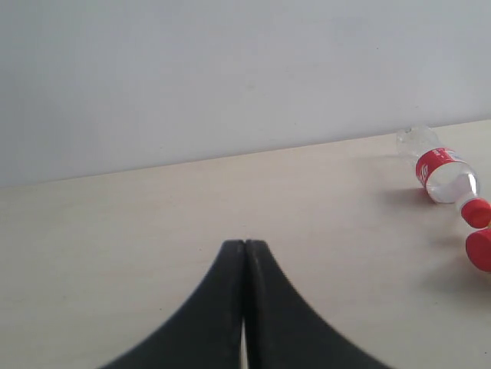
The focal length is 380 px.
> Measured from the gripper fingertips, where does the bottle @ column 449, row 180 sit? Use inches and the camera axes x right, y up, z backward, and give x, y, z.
(10.1, 0.6, -14.1)
